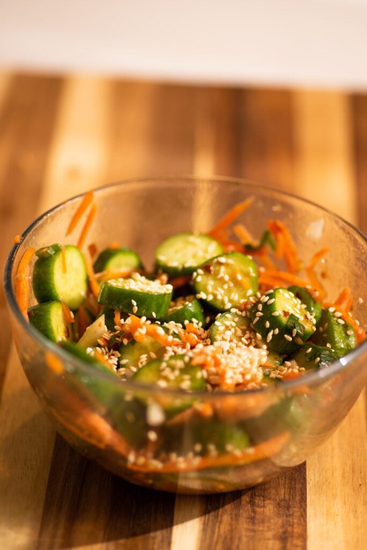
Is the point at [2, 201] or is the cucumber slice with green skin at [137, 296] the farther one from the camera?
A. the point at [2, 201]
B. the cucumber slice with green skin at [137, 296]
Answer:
A. the point at [2, 201]
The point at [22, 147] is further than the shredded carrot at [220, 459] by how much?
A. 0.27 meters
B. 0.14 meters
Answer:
A. 0.27 meters
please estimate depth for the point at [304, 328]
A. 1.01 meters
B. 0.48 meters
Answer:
B. 0.48 meters
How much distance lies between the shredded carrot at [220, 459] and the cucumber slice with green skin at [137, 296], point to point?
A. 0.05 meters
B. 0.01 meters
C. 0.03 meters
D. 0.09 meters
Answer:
D. 0.09 meters
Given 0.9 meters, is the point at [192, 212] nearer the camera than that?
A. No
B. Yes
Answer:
B. Yes
